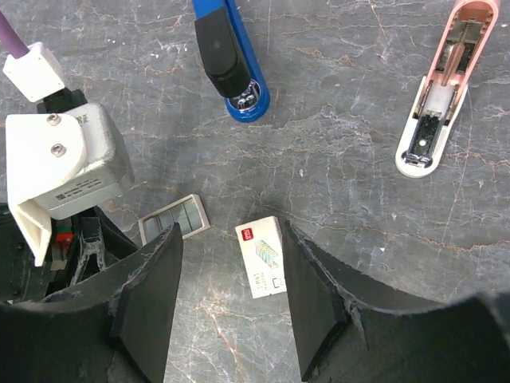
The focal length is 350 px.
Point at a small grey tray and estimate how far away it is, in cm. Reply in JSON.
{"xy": [186, 213], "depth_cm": 29.0}
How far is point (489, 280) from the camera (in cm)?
21.5
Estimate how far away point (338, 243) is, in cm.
24.9
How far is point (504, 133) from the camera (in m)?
0.225
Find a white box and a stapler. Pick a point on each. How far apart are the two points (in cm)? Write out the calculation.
White box: at (258, 233), depth ≈ 25.3 cm
Stapler: at (441, 93), depth ≈ 22.2 cm
Offset across the image ≈ 15.0 cm
Depth offset = 25.3 - 22.2 = 3.1 cm
Total distance = √(offset across the image² + depth offset²) = √(15.0² + 3.1²) = 15.3 cm
